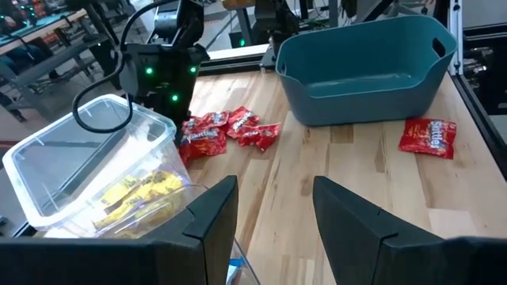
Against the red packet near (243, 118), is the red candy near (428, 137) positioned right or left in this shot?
Right
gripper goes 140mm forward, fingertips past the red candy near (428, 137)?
No
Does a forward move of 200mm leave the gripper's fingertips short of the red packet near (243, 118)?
Yes
